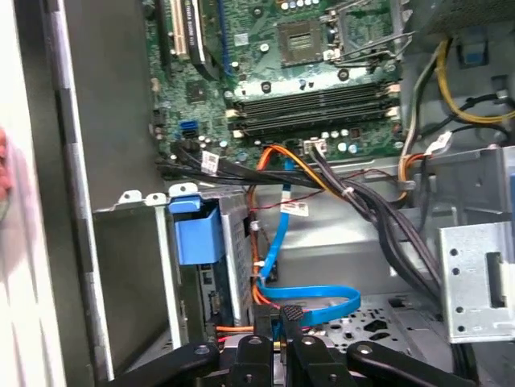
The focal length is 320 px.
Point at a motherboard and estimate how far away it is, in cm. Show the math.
Location: (299, 74)
Edges: (150, 83), (398, 83)
Size in the image = 398 − 150 = 248 px
Real size ≈ 24.3 cm
Distance from the camera = focal length × real size ÷ size in the image = 320 × 24.3 ÷ 248 = 31.4 cm
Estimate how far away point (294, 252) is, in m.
0.337
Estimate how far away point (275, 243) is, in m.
0.269
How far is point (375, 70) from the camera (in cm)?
30.1
